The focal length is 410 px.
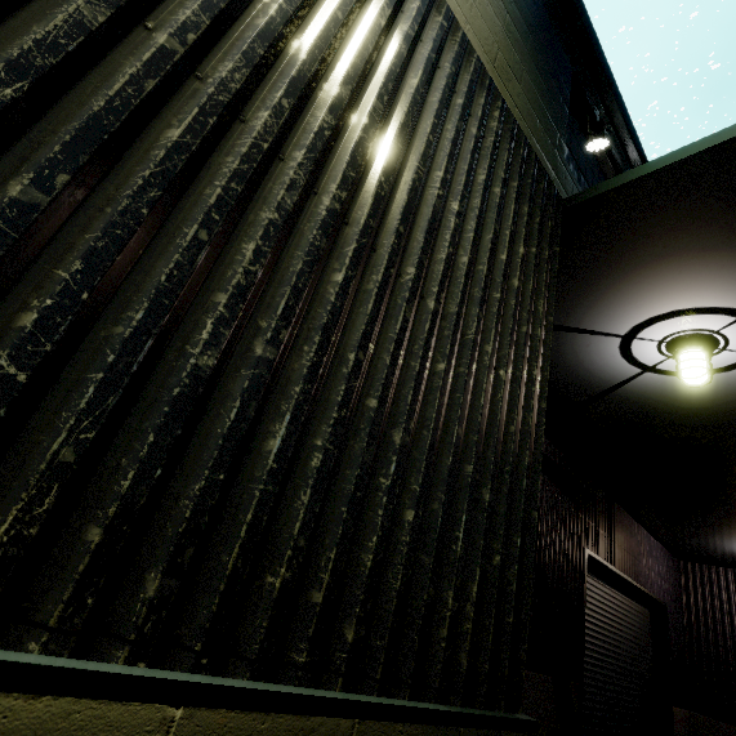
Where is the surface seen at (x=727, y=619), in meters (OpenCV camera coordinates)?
(8.83, 6.19, 10.50)

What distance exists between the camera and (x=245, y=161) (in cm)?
131

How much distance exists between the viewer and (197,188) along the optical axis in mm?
1176

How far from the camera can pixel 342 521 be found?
1349mm

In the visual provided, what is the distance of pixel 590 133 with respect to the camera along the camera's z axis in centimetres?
481

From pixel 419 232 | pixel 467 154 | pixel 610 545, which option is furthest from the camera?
pixel 610 545

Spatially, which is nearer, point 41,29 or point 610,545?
point 41,29

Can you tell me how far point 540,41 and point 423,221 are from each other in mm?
3078

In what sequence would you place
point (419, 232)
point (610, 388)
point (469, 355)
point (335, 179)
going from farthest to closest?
point (610, 388) > point (469, 355) > point (419, 232) > point (335, 179)

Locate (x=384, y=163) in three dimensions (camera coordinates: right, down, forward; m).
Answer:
(0.07, -0.90, 1.83)

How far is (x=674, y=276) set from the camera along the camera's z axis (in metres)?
3.69

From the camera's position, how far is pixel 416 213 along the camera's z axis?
1.94 meters

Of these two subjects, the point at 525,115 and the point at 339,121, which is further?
the point at 525,115

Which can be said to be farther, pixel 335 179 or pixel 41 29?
pixel 335 179

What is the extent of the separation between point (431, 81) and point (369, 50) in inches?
19.4

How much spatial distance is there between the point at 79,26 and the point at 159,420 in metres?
1.02

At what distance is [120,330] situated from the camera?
3.19ft

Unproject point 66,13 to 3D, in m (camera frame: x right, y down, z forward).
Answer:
(-0.75, -0.88, 1.00)

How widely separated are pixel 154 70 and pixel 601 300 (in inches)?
164

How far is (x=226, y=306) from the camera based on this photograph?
3.87 ft

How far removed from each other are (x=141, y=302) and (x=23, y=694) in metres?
0.81

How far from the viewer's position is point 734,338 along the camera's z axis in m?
4.13

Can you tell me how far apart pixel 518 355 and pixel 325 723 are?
6.38 ft
